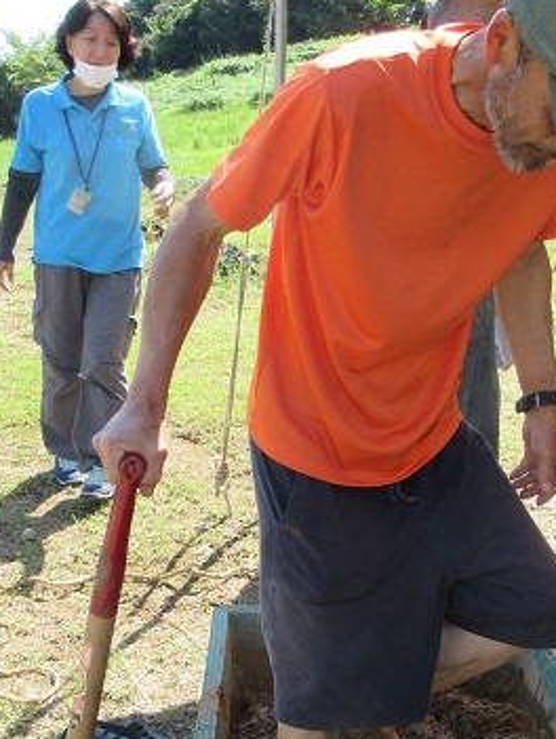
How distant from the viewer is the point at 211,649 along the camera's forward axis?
2.82 m

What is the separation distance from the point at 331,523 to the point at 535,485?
2.25 ft

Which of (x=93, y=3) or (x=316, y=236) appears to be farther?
(x=93, y=3)

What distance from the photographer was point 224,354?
7176mm

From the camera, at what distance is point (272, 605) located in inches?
84.9

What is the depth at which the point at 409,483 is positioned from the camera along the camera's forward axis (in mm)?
2230

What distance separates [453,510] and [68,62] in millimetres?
3178

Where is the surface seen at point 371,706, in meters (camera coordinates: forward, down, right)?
(2.11, 0.72, 0.20)

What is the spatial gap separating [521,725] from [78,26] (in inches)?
128

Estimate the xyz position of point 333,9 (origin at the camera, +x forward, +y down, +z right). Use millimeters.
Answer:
(48512, -16406, 2622)

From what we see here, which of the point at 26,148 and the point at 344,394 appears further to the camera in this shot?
the point at 26,148

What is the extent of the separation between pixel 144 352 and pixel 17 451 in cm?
363

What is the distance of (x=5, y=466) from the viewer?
514 centimetres

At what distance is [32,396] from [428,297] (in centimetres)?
459

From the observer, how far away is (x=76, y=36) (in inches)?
173

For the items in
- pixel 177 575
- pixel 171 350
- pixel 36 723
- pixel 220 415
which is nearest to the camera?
pixel 171 350

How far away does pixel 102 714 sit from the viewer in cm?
318

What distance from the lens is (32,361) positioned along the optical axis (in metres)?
7.16

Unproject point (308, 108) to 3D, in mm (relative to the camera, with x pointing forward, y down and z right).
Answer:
(1904, -471, 57)

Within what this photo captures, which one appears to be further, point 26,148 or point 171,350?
point 26,148

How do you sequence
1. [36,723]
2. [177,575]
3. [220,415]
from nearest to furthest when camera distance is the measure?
[36,723]
[177,575]
[220,415]

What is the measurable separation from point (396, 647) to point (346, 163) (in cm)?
101

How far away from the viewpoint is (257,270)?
1019cm
